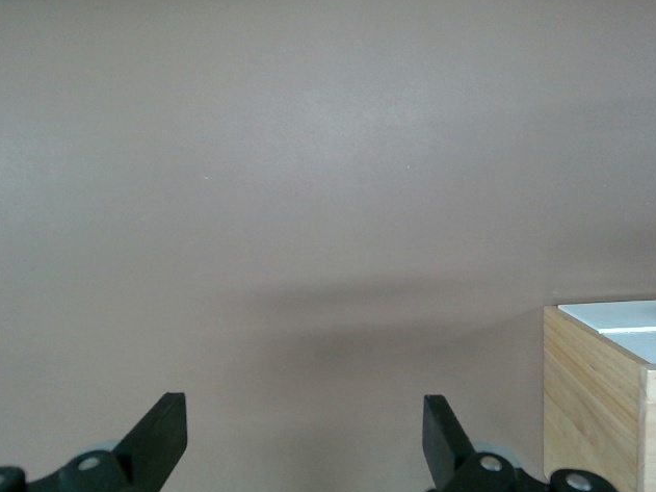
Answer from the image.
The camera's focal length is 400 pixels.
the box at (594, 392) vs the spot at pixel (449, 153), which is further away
spot at pixel (449, 153)

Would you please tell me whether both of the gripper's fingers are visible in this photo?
Yes, both are visible.

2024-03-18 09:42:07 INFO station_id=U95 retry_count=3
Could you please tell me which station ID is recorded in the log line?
The station ID recorded in the log line is U95.

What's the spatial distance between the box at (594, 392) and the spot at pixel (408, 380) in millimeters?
232

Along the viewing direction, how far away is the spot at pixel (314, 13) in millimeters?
516

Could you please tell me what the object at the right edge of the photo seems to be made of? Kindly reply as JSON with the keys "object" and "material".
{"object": "box-like object at the right edge", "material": "wood, with a pale bluish-white surface on top"}

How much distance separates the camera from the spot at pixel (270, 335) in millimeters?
581

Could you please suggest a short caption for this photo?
Gripper above a mostly bare surface

